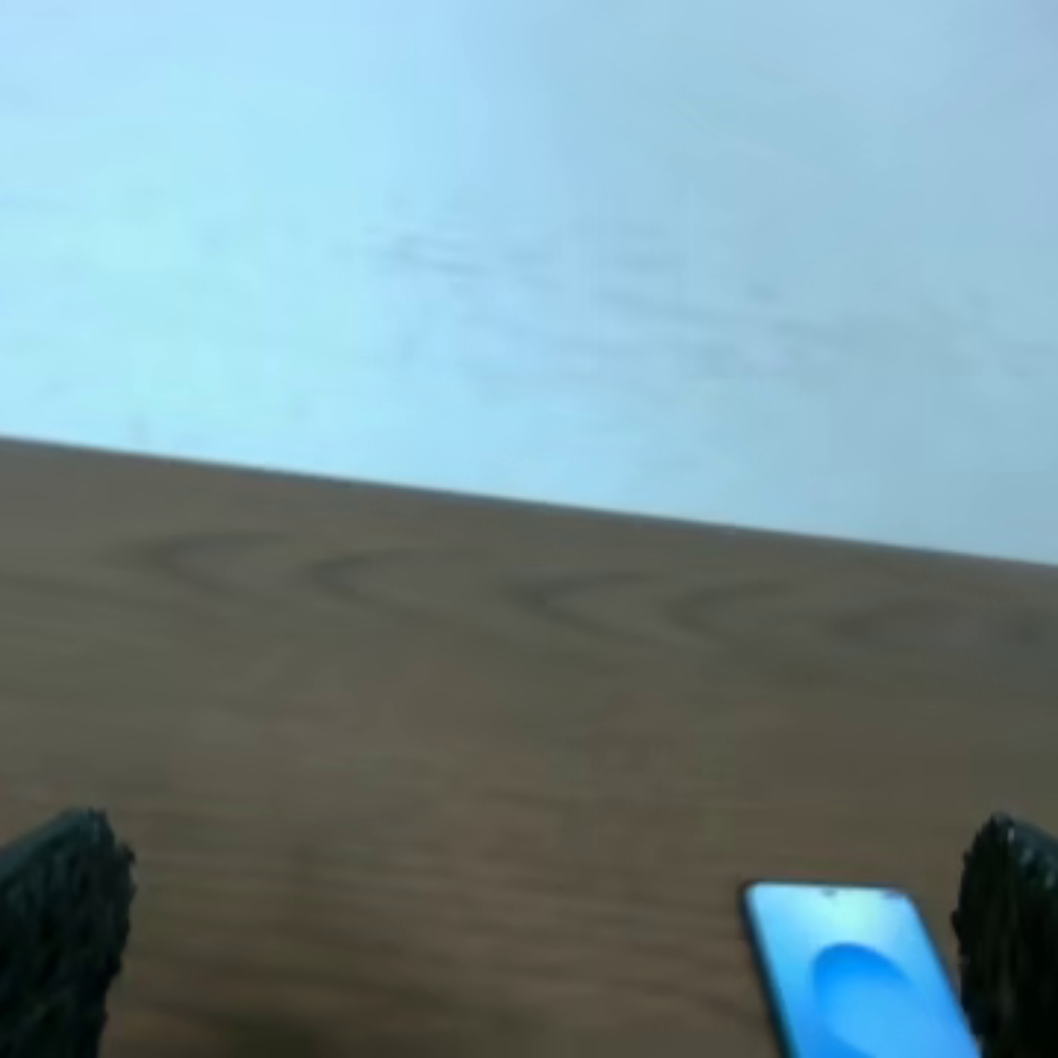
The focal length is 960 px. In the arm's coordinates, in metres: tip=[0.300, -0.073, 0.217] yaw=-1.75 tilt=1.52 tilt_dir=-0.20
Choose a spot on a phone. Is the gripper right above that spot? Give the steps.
Phone: pixel (862, 1000)
Going straight down, the gripper lands: below the picture
Error right in the picture ≈ 0.170 m
Error up in the picture ≈ 0.153 m
Picture right, in the arm's axes = (cos(yaw), sin(yaw)) = (cos(-1.75), sin(-1.75)) = (-0.178, -0.984)
Picture up, in the arm's axes = (-sin(yaw), cos(yaw)) = (0.984, -0.178)
Move = error right * picture right + error up * picture up = 0.170 * (-0.178, -0.984) + 0.153 * (0.984, -0.178) = (0.120, -0.195) m
Target = tip + move = (0.300, -0.073) + (0.120, -0.195) = (0.420, -0.268) m
Length of the move = sqrt(0.120^2 + (-0.195)^2) = 0.229 m
Lined up (within 0.02 m)? 0.229 >= 0.02, so no
